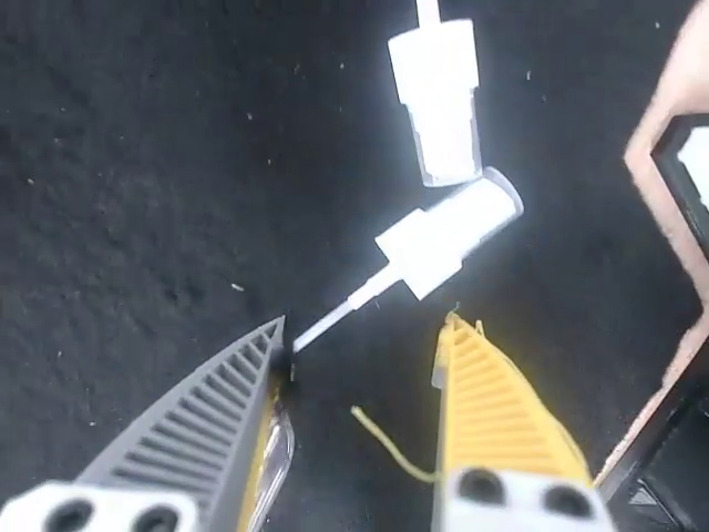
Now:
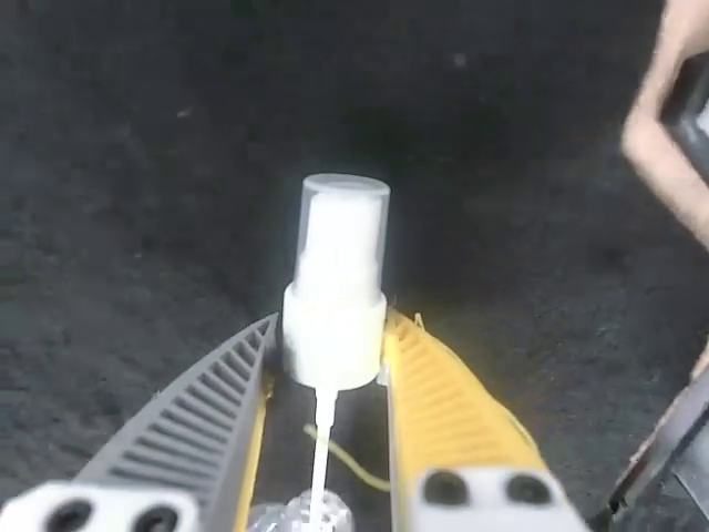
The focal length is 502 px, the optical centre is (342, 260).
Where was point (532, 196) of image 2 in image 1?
[556, 194]
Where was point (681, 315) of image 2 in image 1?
[658, 321]
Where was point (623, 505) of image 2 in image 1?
hidden
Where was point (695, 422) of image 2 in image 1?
[664, 428]
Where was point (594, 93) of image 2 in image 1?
[608, 129]
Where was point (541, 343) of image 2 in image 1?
[545, 321]
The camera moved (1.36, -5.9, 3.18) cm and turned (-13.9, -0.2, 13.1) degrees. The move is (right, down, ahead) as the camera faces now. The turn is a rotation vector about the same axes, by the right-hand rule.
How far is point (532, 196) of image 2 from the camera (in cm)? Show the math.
In image 1: (556, 194)
Lens distortion: small
Without the rotation = (556, 194) rotated by (13.9, 0.2, -13.1) degrees = (538, 12)
Shift in y = 12 - 196 = -184 px
Pixels from centre = 12 - 260 = -248 px
Depth = (focal length · move down - pixels from centre · move ahead) / shift = (502 · (-5.9) - (-248) · 3.18) / (-184) = (-2961.8 - (-788.64)) / (-184) = -2173.16 / (-184) = 11.8 cm
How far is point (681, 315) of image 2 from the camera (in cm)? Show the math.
In image 1: (658, 321)
Lens distortion: small
Without the rotation = (658, 321) rotated by (13.9, 0.2, -13.1) degrees = (658, 124)
Shift in y = 124 - 315 = -191 px
Pixels from centre = 124 - 260 = -136 px
Depth = (focal length · move down - pixels from centre · move ahead) / shift = (502 · (-5.9) - (-136) · 3.18) / (-191) = (-2961.8 - (-432.48)) / (-191) = -2529.32 / (-191) = 13.2 cm
